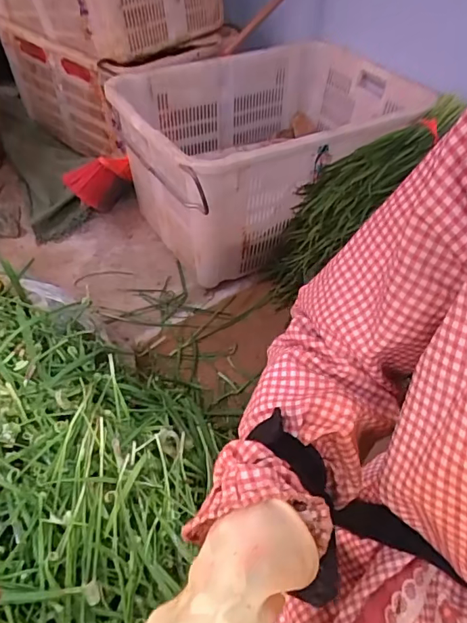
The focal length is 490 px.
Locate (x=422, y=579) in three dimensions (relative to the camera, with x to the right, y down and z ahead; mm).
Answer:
(131, 185, 338)

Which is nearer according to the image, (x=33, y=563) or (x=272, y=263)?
(x=33, y=563)

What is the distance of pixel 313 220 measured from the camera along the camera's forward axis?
3.512ft

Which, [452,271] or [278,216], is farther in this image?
[278,216]

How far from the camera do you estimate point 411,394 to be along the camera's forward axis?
277 millimetres

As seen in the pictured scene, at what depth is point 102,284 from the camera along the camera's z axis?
1.269 m

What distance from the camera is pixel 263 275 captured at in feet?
4.100

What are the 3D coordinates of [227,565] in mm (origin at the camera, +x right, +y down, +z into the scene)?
(-3, 114, 220)

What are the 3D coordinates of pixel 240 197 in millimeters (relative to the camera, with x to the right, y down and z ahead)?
(15, -243, 1041)

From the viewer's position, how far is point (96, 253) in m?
1.377

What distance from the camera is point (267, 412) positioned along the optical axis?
0.318m

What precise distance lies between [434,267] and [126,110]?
1101 mm

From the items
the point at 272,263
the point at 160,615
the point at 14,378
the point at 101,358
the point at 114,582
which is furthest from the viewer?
the point at 272,263

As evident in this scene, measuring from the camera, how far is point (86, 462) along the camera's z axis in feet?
1.983

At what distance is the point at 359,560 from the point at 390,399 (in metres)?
0.136

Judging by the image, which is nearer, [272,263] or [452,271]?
[452,271]

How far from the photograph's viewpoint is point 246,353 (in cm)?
108.5

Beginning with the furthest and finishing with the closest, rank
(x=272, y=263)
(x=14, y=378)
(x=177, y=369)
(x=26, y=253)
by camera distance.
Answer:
(x=26, y=253), (x=272, y=263), (x=177, y=369), (x=14, y=378)

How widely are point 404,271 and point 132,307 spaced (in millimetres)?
993

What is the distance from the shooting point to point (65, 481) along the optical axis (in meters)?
0.573

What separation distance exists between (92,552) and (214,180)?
70.9 cm

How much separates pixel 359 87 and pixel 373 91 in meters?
0.065

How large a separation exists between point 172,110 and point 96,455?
1.109m
